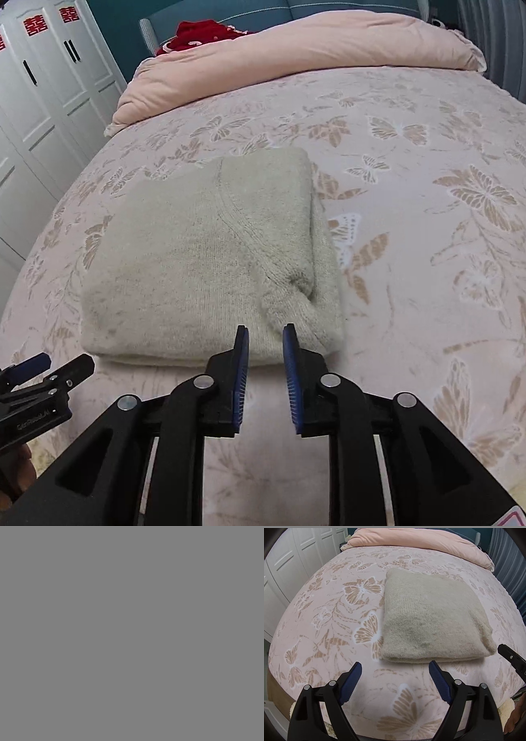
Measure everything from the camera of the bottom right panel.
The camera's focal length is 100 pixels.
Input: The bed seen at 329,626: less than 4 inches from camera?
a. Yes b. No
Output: b. No
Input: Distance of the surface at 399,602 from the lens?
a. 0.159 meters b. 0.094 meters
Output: a. 0.159 meters
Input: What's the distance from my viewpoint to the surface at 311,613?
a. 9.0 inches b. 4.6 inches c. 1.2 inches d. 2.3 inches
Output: a. 9.0 inches
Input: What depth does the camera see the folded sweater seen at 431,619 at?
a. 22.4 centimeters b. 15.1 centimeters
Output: b. 15.1 centimeters
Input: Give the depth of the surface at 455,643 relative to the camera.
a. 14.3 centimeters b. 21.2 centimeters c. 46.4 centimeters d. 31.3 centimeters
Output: a. 14.3 centimeters
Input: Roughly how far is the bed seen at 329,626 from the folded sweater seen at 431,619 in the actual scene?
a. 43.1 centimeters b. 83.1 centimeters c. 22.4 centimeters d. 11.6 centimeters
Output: c. 22.4 centimeters
